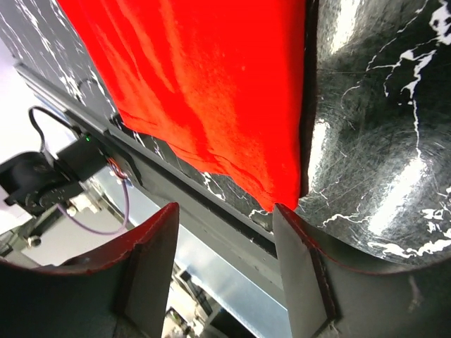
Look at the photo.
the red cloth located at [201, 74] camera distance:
17 centimetres
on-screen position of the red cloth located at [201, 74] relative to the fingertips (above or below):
above
